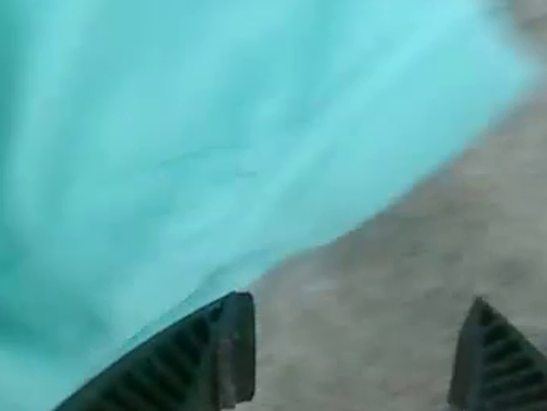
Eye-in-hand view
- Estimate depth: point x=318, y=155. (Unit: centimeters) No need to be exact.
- 19 cm
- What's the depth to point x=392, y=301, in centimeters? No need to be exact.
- 22 cm
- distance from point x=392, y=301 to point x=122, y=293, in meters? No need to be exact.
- 0.08 m
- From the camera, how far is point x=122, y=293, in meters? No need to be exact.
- 0.20 m
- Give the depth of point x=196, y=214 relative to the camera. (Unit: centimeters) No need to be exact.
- 19 cm
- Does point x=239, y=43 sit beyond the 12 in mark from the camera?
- no
